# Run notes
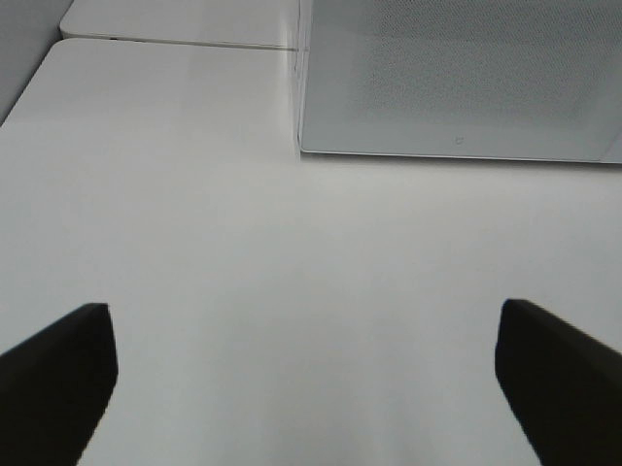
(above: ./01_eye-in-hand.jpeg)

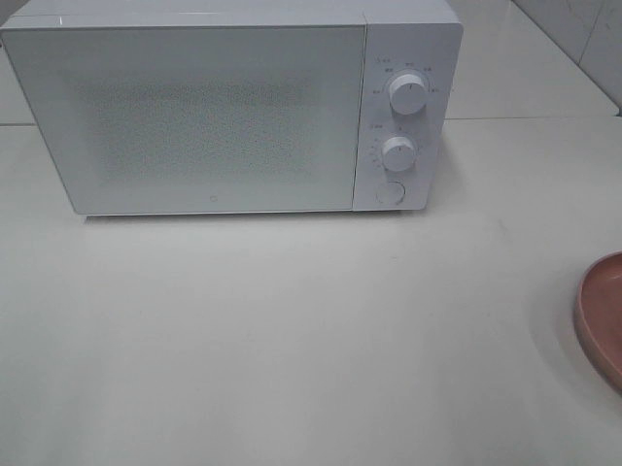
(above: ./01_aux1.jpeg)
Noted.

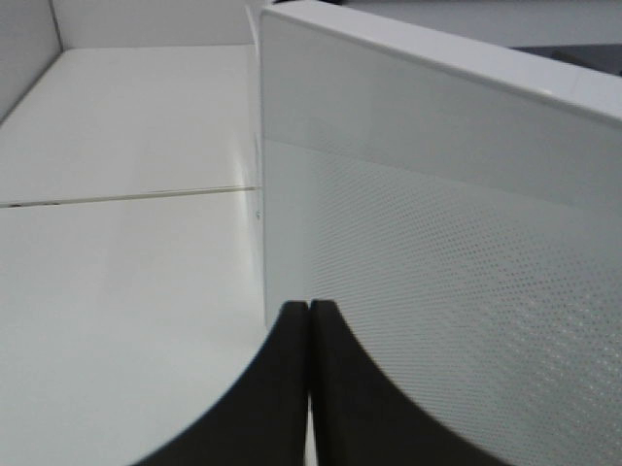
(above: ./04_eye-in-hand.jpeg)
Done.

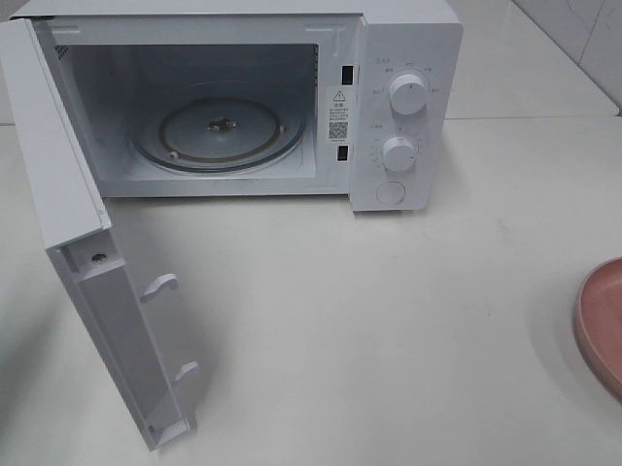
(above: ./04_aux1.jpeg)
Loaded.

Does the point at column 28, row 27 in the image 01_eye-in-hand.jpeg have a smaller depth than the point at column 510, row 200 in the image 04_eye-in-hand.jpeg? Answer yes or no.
No
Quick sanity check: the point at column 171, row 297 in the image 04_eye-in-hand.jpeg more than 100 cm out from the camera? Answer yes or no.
No
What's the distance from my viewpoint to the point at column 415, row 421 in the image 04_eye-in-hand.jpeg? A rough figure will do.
7 cm
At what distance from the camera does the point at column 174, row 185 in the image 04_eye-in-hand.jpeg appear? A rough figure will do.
55 cm
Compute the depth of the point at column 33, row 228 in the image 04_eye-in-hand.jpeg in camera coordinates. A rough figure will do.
49 cm
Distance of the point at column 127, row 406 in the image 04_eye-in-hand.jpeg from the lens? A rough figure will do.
33 cm
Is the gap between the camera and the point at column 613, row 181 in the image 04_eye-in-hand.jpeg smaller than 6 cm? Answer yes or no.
No
